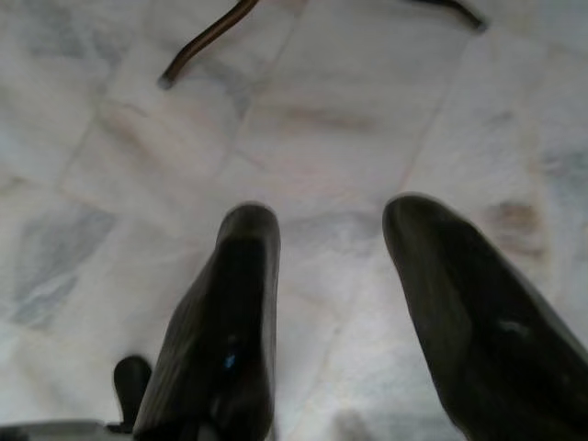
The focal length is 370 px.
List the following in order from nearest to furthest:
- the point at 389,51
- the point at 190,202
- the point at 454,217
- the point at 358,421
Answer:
1. the point at 454,217
2. the point at 358,421
3. the point at 190,202
4. the point at 389,51

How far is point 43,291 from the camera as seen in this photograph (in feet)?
2.183

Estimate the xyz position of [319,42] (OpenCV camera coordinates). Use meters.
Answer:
(0.050, -0.359, 0.755)

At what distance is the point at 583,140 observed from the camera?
0.672m

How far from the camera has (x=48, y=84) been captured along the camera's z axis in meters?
0.800

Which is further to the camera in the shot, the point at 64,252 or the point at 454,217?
the point at 64,252

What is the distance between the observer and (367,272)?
0.630m

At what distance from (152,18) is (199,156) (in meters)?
0.358

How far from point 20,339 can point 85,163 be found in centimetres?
33.7

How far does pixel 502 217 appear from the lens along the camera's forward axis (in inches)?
24.97

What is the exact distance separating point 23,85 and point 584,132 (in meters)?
1.146

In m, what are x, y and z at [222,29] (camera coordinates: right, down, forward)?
(-0.121, -0.316, 0.618)

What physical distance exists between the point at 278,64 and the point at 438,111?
321mm

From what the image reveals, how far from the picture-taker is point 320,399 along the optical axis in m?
0.606

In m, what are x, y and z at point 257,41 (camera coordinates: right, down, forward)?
(-0.074, -0.353, 0.738)

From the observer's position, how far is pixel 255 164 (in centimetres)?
67.6

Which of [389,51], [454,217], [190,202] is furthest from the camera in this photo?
[389,51]

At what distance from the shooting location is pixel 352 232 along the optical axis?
643 millimetres

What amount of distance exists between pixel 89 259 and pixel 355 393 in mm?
520

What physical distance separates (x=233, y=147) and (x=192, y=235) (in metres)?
0.178

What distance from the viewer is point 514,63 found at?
0.741 m

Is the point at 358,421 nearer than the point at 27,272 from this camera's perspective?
Yes

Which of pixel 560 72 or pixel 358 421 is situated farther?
pixel 560 72
